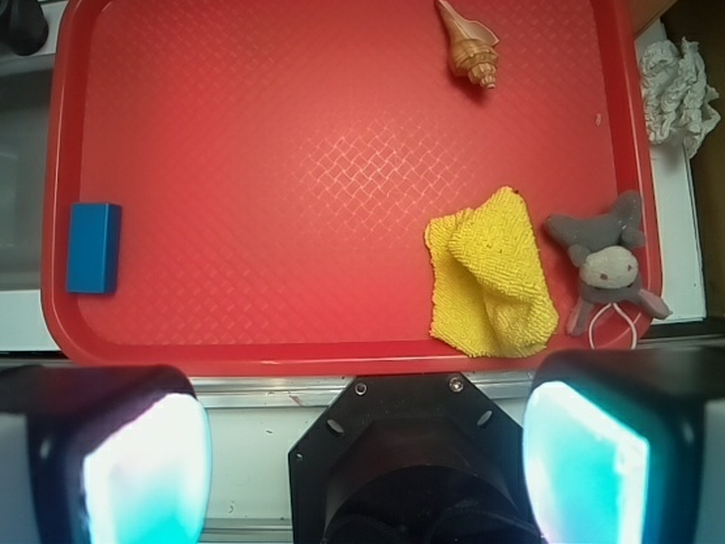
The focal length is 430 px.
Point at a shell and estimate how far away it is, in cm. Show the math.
Pixel: (467, 45)
Edge pixels: (449, 47), (496, 36)
Span in the image = √((496 − 449)² + (47 − 36)²) = 48 px
True span ≈ 3.4 cm
Distance from the camera = focal length × true span ÷ span in the image = 430 × 3.4 ÷ 48 = 30.5 cm
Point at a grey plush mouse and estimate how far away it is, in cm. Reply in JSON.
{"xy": [604, 261], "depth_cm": 24.7}
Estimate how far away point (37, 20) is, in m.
0.308
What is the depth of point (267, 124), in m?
0.299
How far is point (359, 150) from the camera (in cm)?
29.5
